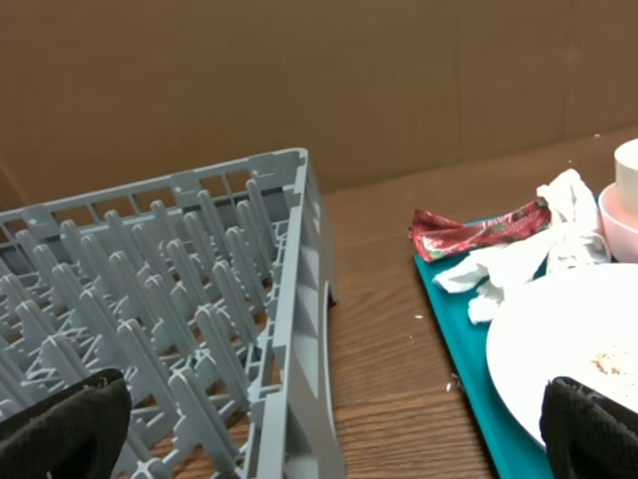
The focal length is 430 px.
further back: the surface at (253, 161) or the surface at (55, 423) = The surface at (253, 161)
the surface at (495, 101) depth = 57 centimeters
nearest pick (the surface at (125, 347), the surface at (456, 172)) = The surface at (125, 347)
camera depth of the surface at (93, 109) = 56 centimeters
measured depth of the surface at (213, 349) = 28 centimeters
